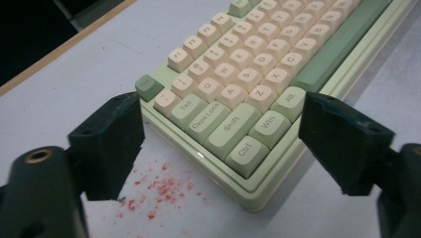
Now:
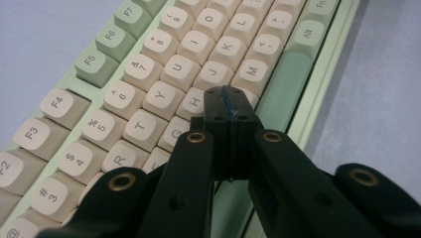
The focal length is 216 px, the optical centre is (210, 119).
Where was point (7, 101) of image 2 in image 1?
[172, 41]
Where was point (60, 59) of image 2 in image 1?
[204, 22]
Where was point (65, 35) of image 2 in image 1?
[208, 11]
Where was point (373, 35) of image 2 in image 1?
out of view
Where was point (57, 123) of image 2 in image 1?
[218, 28]
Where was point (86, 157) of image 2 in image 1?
[235, 39]
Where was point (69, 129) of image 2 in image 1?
[222, 33]
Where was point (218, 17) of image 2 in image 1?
out of view
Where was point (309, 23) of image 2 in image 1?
out of view
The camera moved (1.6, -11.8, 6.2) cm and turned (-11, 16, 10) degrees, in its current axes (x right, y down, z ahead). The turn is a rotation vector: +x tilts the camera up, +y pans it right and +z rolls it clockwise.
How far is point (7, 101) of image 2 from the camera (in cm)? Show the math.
In image 1: (172, 41)
Lens distortion: small
With the camera's turn undone = (172, 41) rotated by (11, -16, -10) degrees = (77, -7)
Parallax in y = -7 − 101 = -108 px
Pixels from centre = -7 − 119 = -126 px
Depth = (focal length × move down − pixels from centre × move ahead) / parallax = (216 × (-11.8) − (-126) × 6.2) / (-108) = (-2548.8 − (-781.2)) / (-108) = -1767.6 / (-108) = 16.4 cm
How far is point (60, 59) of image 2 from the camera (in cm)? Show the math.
In image 1: (204, 22)
Lens distortion: small
With the camera's turn undone = (204, 22) rotated by (11, -16, -10) degrees = (112, -33)
Parallax in y = -33 − 59 = -92 px
Pixels from centre = -33 − 119 = -152 px
Depth = (focal length × move down − pixels from centre × move ahead) / parallax = (216 × (-11.8) − (-152) × 6.2) / (-92) = (-2548.8 − (-942.4)) / (-92) = -1606.4 / (-92) = 17.5 cm
